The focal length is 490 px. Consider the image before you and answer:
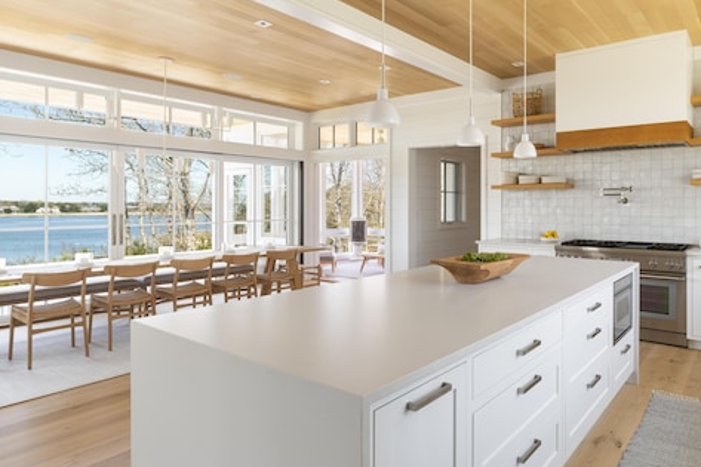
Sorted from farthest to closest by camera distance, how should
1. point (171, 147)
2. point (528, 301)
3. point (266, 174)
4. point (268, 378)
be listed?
1. point (266, 174)
2. point (171, 147)
3. point (528, 301)
4. point (268, 378)

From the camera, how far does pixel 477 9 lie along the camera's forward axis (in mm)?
3511

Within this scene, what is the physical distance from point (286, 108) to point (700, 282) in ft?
18.6

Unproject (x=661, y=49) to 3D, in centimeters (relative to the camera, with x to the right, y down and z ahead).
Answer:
(264, -156, 392)

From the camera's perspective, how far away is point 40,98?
514cm

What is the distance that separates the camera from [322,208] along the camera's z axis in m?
7.80

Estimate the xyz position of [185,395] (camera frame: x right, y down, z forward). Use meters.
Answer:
(-0.47, 0.47, 1.49)

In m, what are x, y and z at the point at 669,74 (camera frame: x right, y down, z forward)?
(2.68, -1.34, 3.90)

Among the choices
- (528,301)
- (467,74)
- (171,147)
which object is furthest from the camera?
(171,147)

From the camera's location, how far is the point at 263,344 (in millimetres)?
1408

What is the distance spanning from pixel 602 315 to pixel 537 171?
3112mm

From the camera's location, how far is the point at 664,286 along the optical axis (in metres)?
3.98

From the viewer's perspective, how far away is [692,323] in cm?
389

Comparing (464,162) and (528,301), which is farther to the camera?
(464,162)

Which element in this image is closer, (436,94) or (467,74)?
(467,74)

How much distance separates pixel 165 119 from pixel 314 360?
5.41 m

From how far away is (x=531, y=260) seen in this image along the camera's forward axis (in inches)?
132

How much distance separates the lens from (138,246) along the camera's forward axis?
19.7 ft

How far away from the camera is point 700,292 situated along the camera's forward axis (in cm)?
384

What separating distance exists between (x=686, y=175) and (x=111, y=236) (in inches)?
234

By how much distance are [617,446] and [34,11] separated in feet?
15.7

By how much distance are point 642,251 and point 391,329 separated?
3446 mm

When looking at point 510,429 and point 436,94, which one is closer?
point 510,429
